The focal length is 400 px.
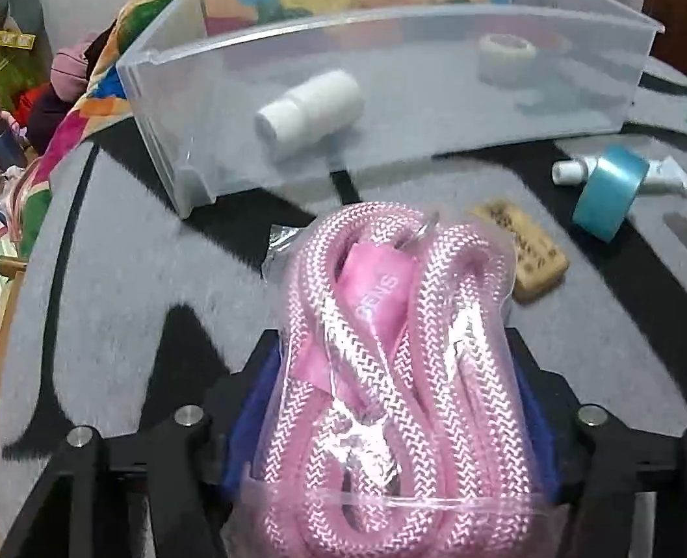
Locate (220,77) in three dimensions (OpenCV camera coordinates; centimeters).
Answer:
(-4.7, -7.2, 12.8)

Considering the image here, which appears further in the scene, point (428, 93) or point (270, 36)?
point (428, 93)

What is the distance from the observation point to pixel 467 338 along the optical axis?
0.303ft

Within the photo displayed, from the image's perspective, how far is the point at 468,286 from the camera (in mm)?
101

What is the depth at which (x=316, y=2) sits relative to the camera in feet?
0.752

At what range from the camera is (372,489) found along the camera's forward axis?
78mm

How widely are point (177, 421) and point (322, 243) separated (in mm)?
61

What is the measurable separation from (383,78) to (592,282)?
115 mm

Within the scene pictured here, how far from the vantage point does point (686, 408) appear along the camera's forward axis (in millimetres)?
95

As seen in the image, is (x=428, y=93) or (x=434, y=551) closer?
(x=434, y=551)

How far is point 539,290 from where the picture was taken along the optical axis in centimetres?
12.8

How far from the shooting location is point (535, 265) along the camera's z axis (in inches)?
4.98

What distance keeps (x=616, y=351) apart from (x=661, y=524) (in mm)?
76

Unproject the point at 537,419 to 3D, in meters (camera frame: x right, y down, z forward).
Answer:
(0.041, 0.031, 0.075)

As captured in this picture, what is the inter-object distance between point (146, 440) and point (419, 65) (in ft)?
0.507

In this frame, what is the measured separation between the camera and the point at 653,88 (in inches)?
8.57

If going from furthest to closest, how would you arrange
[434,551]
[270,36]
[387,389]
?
1. [270,36]
2. [387,389]
3. [434,551]
